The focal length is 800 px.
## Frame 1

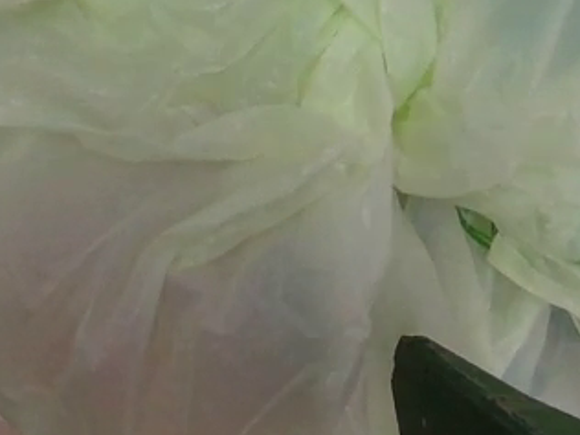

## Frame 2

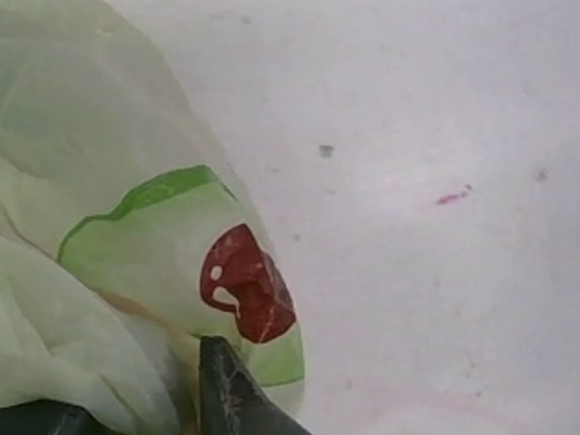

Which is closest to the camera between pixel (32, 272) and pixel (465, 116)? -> Pixel (32, 272).
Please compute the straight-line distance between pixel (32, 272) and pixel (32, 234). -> About 1.0 inches.
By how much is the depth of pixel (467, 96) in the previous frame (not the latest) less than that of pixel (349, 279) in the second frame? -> 4.6 inches.
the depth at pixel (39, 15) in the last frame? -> About 8.0 inches.
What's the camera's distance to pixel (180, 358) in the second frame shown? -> About 5.4 inches.
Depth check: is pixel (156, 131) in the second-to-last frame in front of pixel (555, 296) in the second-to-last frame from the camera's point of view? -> Yes.
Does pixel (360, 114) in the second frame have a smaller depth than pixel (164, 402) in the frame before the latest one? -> No.
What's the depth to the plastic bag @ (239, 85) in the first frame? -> About 6.5 inches.
